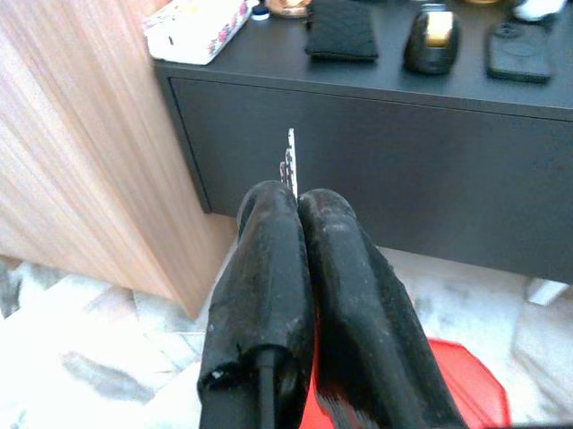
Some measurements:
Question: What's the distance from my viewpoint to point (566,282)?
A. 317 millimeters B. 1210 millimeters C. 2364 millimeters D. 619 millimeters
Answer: D. 619 millimeters

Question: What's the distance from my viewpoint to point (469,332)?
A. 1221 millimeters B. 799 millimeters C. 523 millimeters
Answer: B. 799 millimeters

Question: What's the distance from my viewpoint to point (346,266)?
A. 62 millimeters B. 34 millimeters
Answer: A. 62 millimeters

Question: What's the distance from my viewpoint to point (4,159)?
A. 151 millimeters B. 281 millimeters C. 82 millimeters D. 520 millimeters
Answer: D. 520 millimeters

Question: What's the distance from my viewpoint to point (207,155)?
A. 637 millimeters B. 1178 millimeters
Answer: A. 637 millimeters

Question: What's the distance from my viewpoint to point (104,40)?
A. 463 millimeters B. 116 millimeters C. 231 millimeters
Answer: A. 463 millimeters

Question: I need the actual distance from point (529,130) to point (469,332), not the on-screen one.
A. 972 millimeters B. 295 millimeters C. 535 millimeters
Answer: C. 535 millimeters

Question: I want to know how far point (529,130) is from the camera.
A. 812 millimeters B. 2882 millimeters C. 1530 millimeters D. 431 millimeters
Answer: D. 431 millimeters

